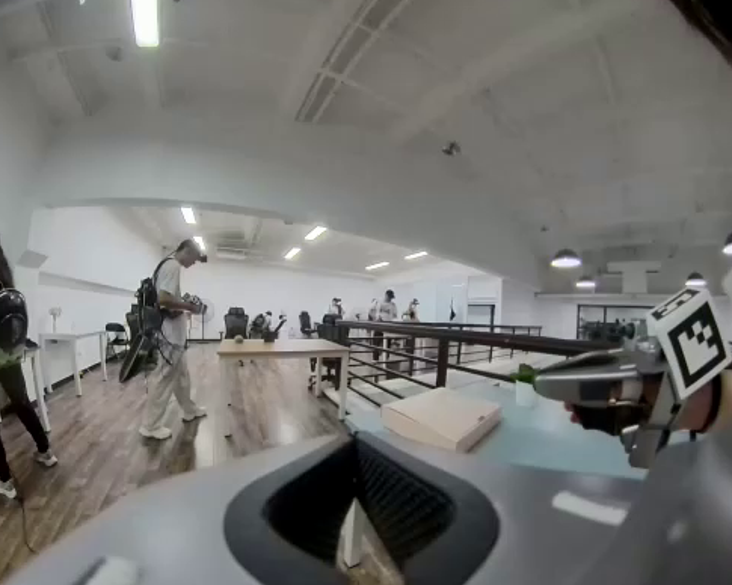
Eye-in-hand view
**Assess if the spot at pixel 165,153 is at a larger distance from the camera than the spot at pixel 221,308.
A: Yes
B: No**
B: No

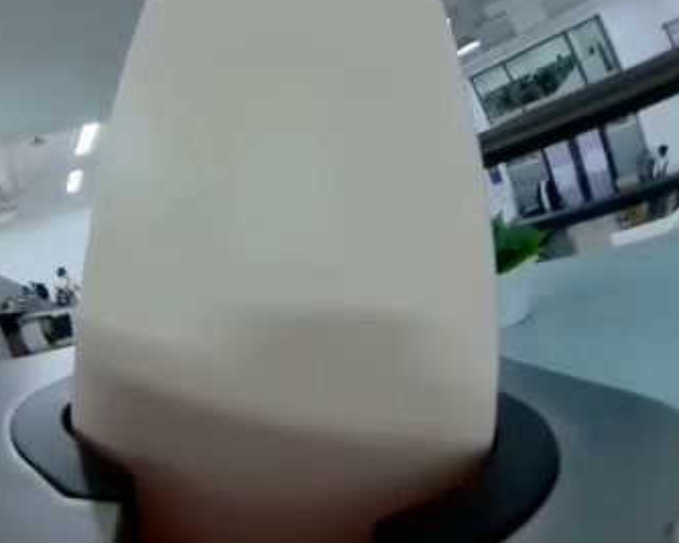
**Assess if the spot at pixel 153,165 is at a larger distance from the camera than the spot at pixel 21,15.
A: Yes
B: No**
B: No

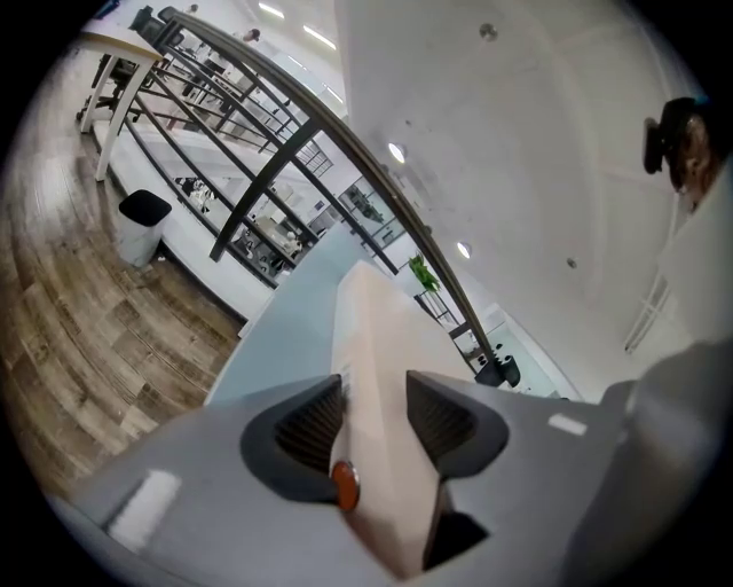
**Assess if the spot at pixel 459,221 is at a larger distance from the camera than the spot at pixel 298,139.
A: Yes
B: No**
A: Yes

